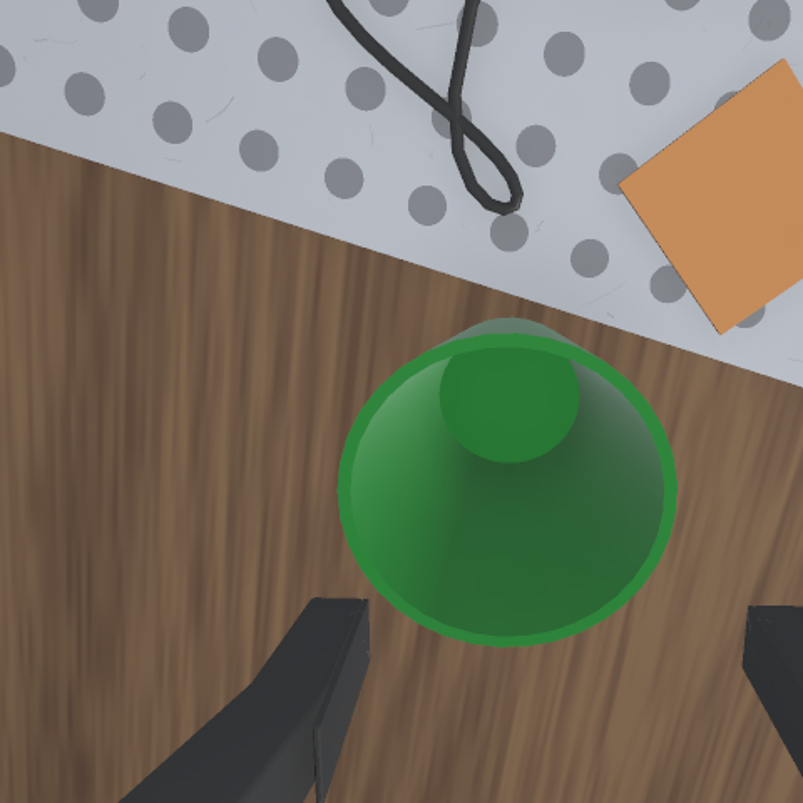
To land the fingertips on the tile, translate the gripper 6.9 cm right, 7.9 cm up and 12.4 cm forward.
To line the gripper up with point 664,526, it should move 2.8 cm right and 0.2 cm up.
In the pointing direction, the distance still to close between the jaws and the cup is 11.4 cm.
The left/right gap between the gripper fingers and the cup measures 0.8 cm left.
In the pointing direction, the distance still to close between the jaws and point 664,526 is 4.3 cm.
